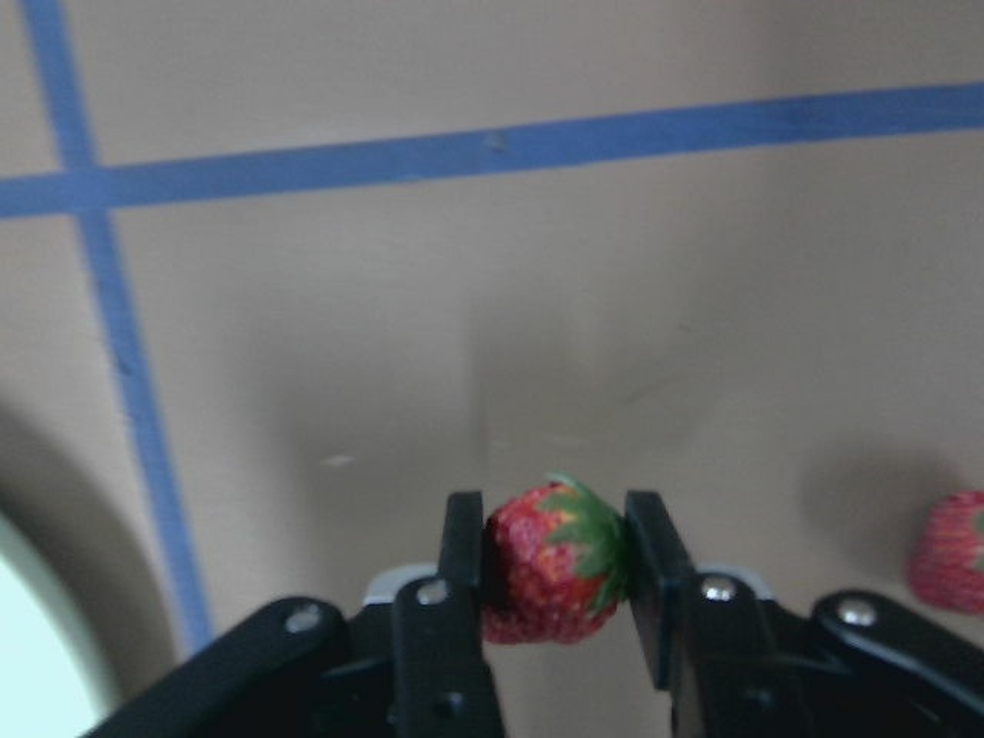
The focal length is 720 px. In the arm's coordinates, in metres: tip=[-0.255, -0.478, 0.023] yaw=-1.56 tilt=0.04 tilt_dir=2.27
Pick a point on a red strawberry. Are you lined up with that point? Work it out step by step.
Red strawberry: pixel (549, 561)
Spot straight below the gripper: (555, 540)
Gap right in the image ≈ -0.001 m
Gap up in the image ≈ 0.006 m (measured in the arm's xy plane; from this camera angle, the point appears below the landing spot)
Image right, in the arm's axes = (cos(yaw), sin(yaw)) = (cos(-1.56), sin(-1.56)) = (0.011, -1.000)
Image up, in the arm's axes = (-sin(yaw), cos(yaw)) = (1.000, 0.011)
Move = gap right × image right + gap up × image up = -0.001 × (0.011, -1.000) + 0.006 × (1.000, 0.011) = (0.006, 0.001) m
Goal = tip + move = (-0.255, -0.478) + (0.006, 0.001) = (-0.249, -0.477) m
Distance to move = √(0.006² + 0.001²) = 0.006 m
Lined up (within 0.02 m)? 0.006 < 0.02, so yes
